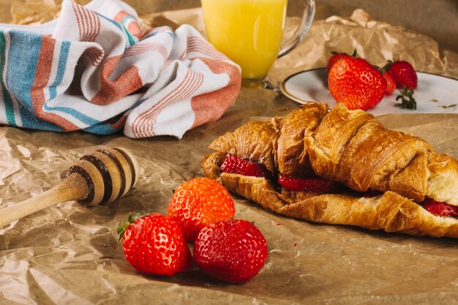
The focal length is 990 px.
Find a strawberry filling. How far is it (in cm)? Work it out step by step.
Position in the image: (306, 184)
Edges: (278, 181), (336, 186)
Apparent size = √((336 - 278)² + (186 - 181)²) = 58 px
Actual size ≈ 3.1 cm
Depth = focal length × actual size / apparent size = 990 × 3.1 / 58 = 52.9 cm
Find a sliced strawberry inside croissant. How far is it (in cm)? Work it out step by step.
Position in the image: (243, 167)
Edges: (222, 162), (269, 173)
Apparent size = √((269 - 222)² + (173 - 162)²) = 48 px
Actual size ≈ 2.7 cm
Depth = focal length × actual size / apparent size = 990 × 2.7 / 48 = 55.7 cm
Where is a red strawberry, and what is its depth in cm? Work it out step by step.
Position in the image: (230, 251)
Edges: (194, 249), (267, 252)
Apparent size = √((267 - 194)² + (252 - 249)²) = 73 px
Actual size ≈ 3.4 cm
Depth = focal length × actual size / apparent size = 990 × 3.4 / 73 = 46.1 cm
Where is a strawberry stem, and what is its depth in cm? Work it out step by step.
Position in the image: (127, 224)
Edges: (117, 233), (144, 212)
Apparent size = √((144 - 117)² + (233 - 212)²) = 34 px
Actual size ≈ 1.6 cm
Depth = focal length × actual size / apparent size = 990 × 1.6 / 34 = 46.6 cm
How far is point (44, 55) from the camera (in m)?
0.617
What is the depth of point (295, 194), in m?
0.536
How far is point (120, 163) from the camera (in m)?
0.544
